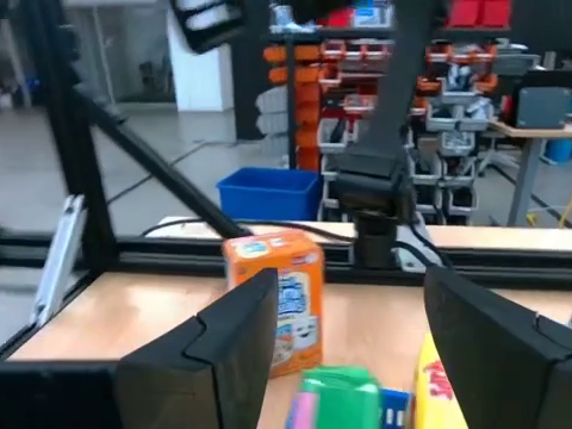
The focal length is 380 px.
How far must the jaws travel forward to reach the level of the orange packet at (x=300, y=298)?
about 18.3 cm
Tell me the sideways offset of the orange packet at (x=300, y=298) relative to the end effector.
2.1 cm to the left
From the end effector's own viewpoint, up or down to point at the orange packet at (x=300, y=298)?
down
